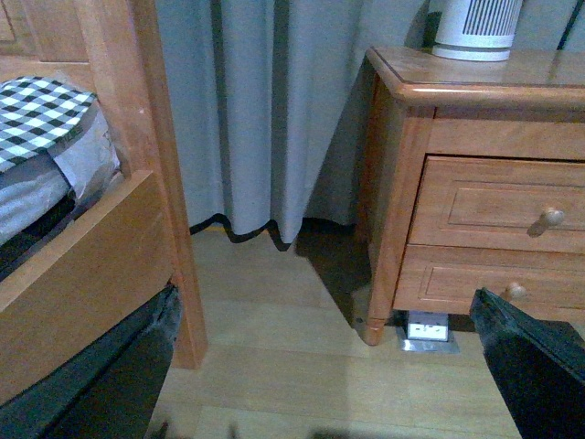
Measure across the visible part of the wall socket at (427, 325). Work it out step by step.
True size ≈ 8.0 cm
Edge pixels: (407, 324), (447, 327)
Size in pixels = sqrt((447 - 407)^2 + (327 - 324)^2) = 40 px
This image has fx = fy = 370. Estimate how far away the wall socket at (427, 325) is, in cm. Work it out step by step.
Depth = focal length * true size / size in pixels = 370 * 8.0 / 40 = 74.0 cm
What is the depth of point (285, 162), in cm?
85.9
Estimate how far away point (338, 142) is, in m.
0.867
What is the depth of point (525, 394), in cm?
8.1
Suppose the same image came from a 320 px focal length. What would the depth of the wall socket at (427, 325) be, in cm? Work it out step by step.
Depth = focal length * true size / size in pixels = 320 * 8.0 / 40 = 64.0 cm
